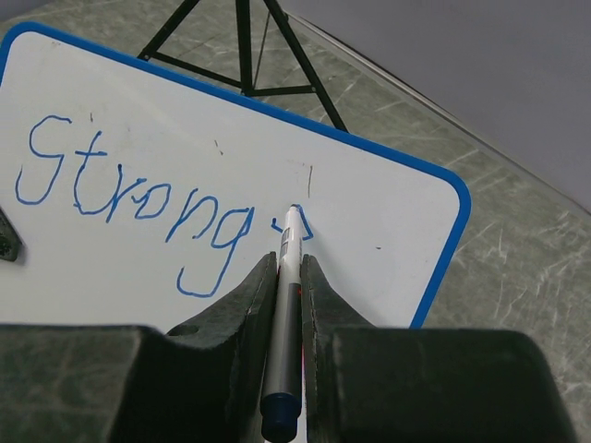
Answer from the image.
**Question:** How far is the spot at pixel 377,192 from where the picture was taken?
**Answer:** around 21.1cm

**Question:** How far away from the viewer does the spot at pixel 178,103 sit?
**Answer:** around 21.2cm

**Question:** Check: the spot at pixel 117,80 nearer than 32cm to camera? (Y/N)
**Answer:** Y

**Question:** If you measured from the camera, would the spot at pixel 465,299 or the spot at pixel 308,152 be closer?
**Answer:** the spot at pixel 308,152

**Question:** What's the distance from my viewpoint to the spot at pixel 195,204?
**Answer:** around 21.7cm

